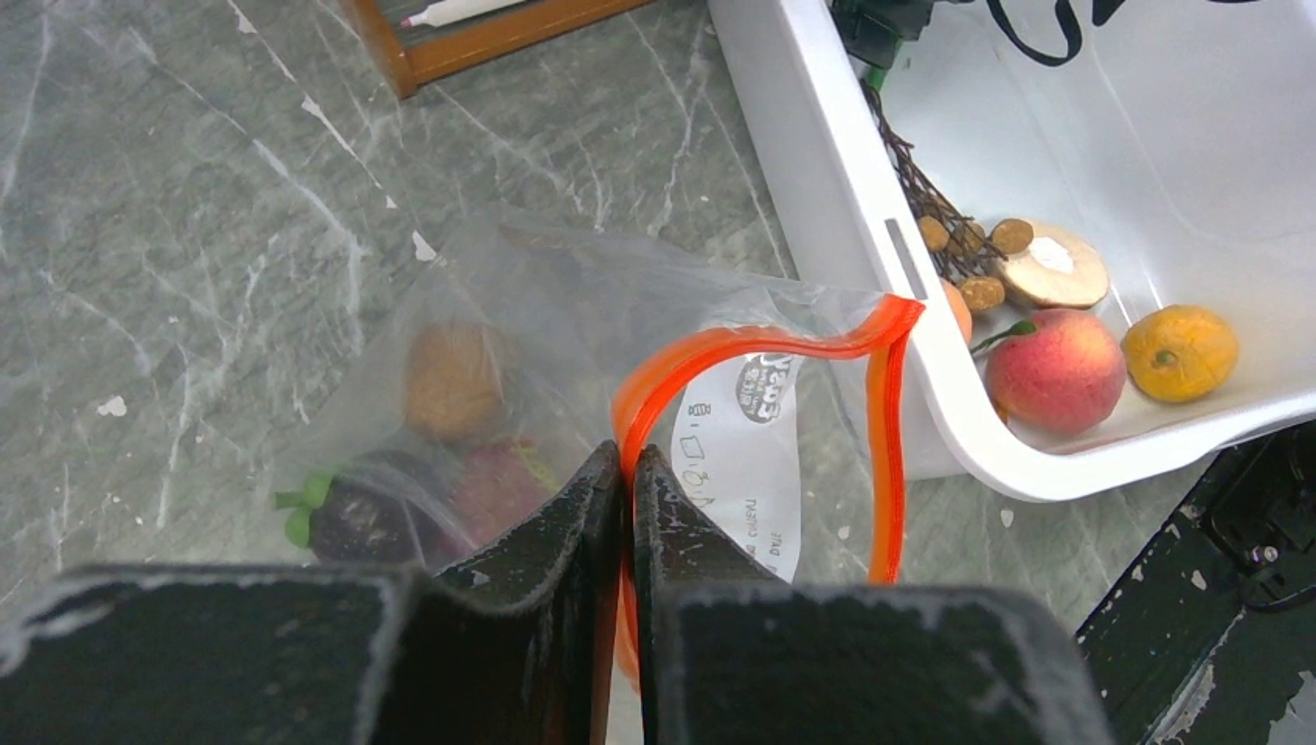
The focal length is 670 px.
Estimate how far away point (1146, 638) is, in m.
0.39
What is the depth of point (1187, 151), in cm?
44.1
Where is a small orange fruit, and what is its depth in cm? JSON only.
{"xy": [1181, 345], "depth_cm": 40.2}
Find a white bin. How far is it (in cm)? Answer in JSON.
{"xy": [1144, 146], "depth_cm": 46.7}
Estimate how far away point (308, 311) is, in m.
0.37
